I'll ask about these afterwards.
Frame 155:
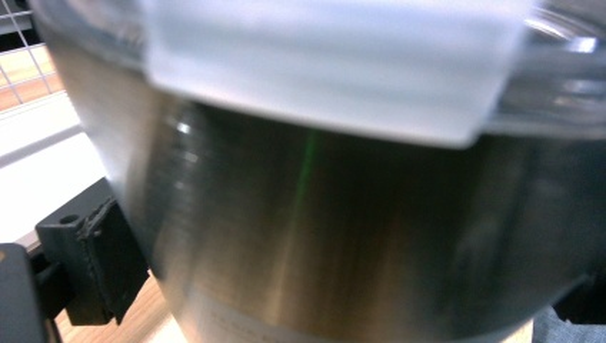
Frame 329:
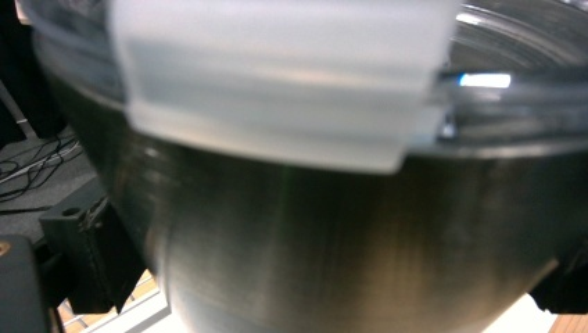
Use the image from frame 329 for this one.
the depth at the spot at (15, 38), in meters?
around 1.358 metres
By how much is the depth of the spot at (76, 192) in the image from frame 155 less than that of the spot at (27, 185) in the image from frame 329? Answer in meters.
1.234 metres
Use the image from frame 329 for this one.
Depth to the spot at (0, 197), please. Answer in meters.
around 1.374 metres
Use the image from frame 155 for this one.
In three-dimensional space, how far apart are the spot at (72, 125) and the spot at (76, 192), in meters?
around 0.086 metres
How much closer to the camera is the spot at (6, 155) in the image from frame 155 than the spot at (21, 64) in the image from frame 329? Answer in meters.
1.191 metres
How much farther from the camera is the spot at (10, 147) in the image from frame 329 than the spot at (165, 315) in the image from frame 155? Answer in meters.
1.441 metres
